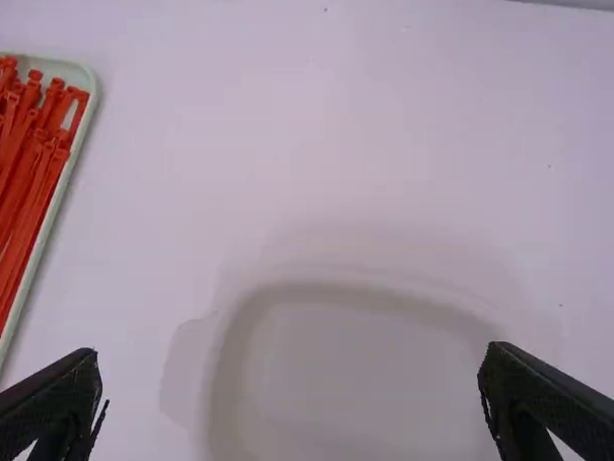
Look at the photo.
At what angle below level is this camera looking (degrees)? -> Approximately 74 deg
